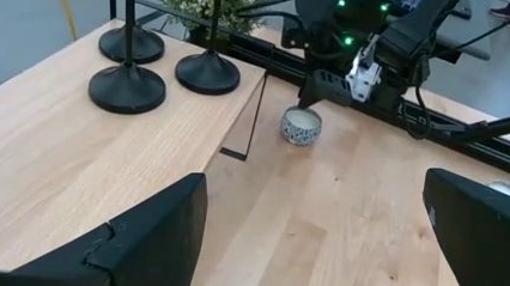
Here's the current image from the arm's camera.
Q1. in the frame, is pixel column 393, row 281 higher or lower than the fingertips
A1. lower

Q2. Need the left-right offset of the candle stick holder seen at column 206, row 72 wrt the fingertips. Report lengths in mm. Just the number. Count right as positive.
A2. -83

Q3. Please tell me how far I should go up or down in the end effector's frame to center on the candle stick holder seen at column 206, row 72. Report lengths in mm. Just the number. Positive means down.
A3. 37

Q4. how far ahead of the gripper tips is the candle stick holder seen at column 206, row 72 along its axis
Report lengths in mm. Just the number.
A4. 290

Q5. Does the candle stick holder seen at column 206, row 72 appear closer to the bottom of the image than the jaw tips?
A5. no

